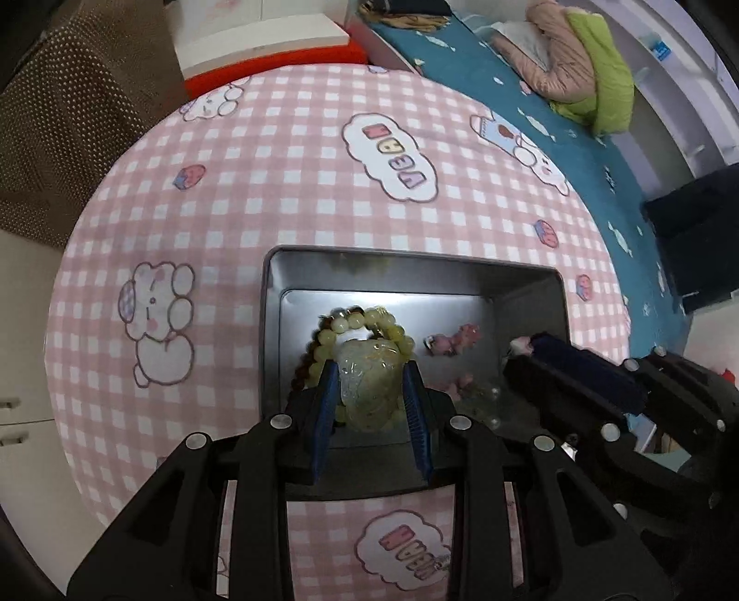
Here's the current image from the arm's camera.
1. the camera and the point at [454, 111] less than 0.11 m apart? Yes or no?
No
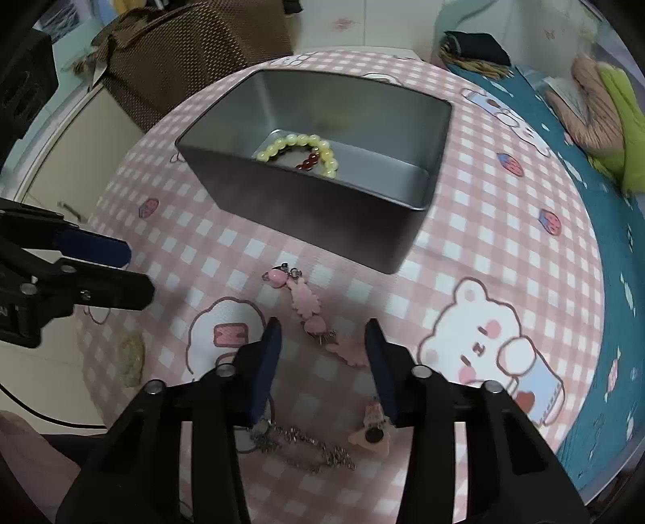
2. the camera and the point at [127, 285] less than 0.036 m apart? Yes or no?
No
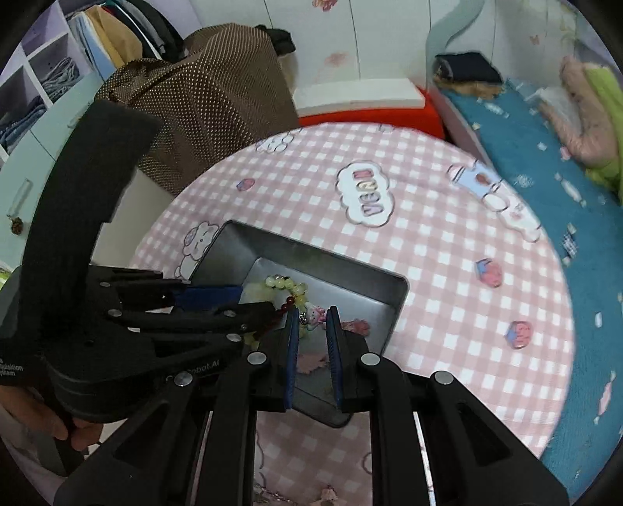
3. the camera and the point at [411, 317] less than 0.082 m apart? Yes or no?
No
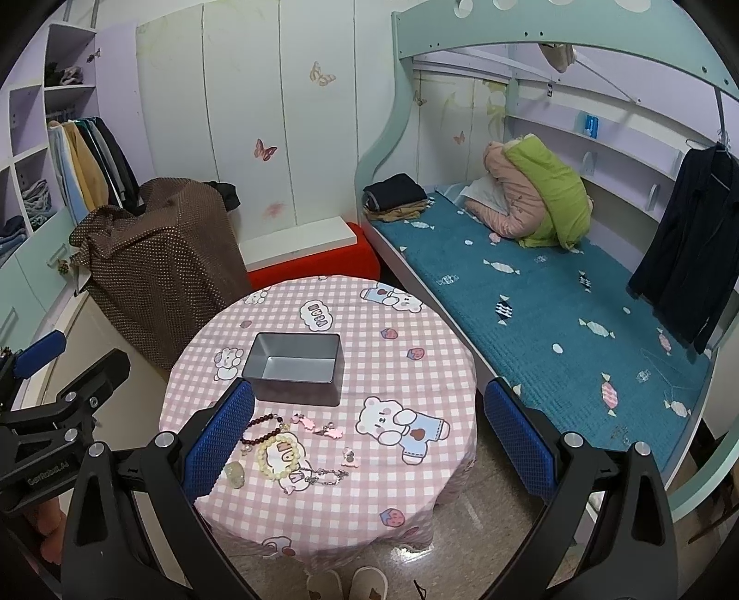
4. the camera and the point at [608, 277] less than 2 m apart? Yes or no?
Yes
